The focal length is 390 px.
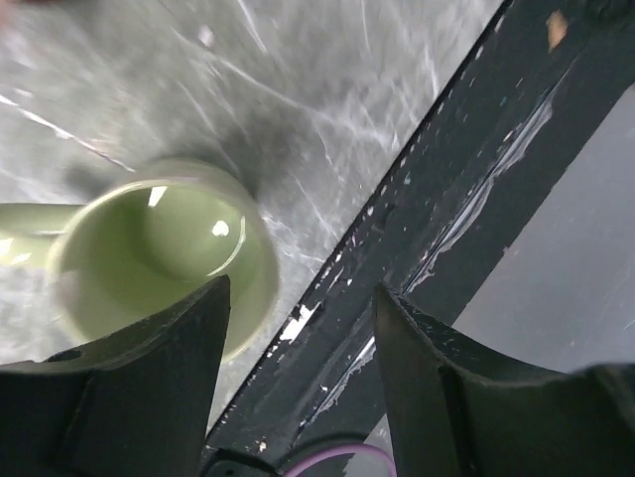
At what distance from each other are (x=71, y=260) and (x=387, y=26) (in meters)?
0.208

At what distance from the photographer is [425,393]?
0.074 m

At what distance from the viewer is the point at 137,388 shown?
74mm

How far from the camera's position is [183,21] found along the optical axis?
0.202 m

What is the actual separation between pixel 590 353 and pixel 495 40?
29.9cm

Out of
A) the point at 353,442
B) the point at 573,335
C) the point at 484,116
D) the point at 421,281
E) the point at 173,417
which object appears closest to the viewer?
the point at 173,417

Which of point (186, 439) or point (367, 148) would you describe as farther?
point (367, 148)

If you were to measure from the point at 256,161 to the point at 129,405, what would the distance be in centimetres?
18.2

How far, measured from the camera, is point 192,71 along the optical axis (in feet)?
0.692

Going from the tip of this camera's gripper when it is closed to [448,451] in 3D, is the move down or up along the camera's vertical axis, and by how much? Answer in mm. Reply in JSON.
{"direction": "down", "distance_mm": 18}

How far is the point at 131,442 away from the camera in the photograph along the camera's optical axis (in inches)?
2.84

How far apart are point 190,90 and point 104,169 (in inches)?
2.55

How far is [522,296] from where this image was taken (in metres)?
0.318

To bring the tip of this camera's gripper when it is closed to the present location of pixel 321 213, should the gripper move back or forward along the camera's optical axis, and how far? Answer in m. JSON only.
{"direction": "forward", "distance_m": 0.106}

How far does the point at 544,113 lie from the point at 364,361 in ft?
0.720

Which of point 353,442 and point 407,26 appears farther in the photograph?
point 353,442

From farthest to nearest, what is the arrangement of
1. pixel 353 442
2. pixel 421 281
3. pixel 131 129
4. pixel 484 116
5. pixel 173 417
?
pixel 353 442, pixel 421 281, pixel 484 116, pixel 131 129, pixel 173 417

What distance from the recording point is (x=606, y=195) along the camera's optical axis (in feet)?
1.010

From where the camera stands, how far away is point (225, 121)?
22.4cm

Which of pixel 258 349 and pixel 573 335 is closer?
pixel 258 349

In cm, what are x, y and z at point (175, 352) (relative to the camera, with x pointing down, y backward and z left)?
(2.7, -9.2, 3.4)

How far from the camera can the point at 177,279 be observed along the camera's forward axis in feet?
0.779

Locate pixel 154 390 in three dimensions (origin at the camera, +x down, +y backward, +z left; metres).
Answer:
(0.031, -0.081, 0.034)

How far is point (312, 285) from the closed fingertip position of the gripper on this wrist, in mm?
122

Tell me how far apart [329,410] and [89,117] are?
0.258 meters

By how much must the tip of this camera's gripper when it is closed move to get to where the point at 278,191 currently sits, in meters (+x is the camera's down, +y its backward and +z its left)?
(-0.049, -0.095, 0.018)

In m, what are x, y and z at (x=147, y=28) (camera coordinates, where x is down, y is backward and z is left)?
(-0.110, -0.199, 0.088)
